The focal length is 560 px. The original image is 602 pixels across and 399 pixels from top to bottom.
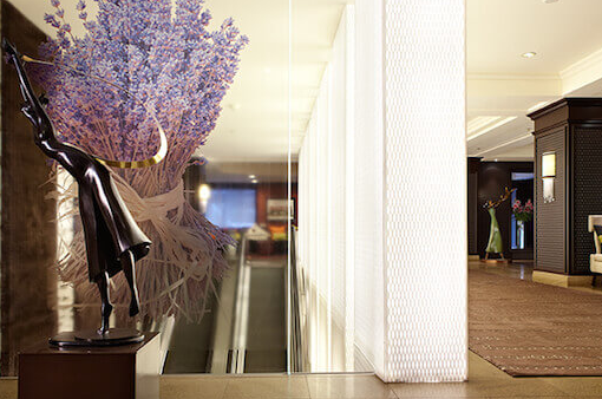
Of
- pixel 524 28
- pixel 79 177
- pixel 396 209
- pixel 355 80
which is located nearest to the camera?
pixel 79 177

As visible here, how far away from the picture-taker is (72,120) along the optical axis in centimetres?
330

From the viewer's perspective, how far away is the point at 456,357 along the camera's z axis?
3.08 m

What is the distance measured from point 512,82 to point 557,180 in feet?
5.66

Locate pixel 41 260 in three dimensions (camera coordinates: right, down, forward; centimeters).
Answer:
(-152, 36, 328)

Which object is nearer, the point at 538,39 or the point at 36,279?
the point at 36,279

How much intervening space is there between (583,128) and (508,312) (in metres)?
3.91

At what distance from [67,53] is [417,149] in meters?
2.10

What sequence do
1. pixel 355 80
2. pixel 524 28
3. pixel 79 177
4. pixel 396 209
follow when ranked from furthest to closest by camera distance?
pixel 524 28 > pixel 355 80 > pixel 396 209 > pixel 79 177

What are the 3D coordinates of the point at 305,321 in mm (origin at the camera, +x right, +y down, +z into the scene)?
(25, 748, 3410)

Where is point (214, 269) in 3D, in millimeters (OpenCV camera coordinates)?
(-518, 419, 3327)

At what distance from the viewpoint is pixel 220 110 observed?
3355 mm

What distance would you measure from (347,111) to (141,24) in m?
1.37

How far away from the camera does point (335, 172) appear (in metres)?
3.65

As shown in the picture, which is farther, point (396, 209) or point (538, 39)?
point (538, 39)

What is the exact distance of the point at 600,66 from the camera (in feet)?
23.4

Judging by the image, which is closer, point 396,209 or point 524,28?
point 396,209

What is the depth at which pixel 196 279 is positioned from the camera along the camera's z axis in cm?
331

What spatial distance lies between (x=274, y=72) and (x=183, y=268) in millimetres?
1299

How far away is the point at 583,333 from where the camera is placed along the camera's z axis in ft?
14.9

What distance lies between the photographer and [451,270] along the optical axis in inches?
122

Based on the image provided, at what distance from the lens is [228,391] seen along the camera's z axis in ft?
9.56

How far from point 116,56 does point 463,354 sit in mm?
2617
